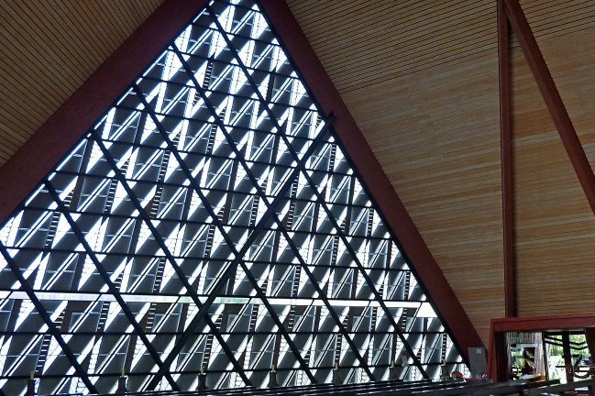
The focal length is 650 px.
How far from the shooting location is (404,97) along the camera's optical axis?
16.3 m

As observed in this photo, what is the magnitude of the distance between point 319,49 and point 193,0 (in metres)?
3.49

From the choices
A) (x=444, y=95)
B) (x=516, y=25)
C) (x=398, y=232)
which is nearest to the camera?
(x=516, y=25)

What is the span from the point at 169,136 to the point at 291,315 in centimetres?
581

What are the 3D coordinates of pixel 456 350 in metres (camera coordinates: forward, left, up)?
(19.45, -4.72, -4.53)

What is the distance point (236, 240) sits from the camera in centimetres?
1716

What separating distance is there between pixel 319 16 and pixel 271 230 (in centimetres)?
577

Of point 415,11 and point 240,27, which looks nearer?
point 415,11

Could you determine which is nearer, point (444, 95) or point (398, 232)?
point (444, 95)

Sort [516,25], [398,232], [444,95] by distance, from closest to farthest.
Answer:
[516,25], [444,95], [398,232]

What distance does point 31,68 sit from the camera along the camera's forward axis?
12.5 m

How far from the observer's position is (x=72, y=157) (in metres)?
15.0

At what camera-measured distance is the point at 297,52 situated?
17.5 m

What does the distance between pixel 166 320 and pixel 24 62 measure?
6.96 meters

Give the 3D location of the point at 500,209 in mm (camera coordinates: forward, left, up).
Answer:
(16361, -5113, -287)

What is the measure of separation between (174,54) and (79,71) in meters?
3.11

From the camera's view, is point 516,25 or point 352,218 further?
point 352,218

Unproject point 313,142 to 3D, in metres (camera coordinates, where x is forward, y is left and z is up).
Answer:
(18.45, -0.45, 1.57)

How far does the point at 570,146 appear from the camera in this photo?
13.8 metres

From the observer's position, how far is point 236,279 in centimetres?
1705

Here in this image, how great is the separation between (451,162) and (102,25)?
8.92m

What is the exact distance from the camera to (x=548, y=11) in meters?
12.9

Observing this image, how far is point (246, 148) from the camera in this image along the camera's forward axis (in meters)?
17.6
